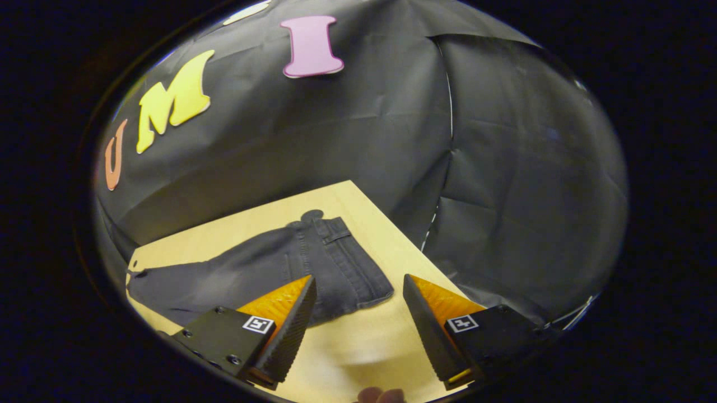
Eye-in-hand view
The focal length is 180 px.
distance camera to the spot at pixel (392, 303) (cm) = 18
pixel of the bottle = Not in the image.
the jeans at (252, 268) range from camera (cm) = 24
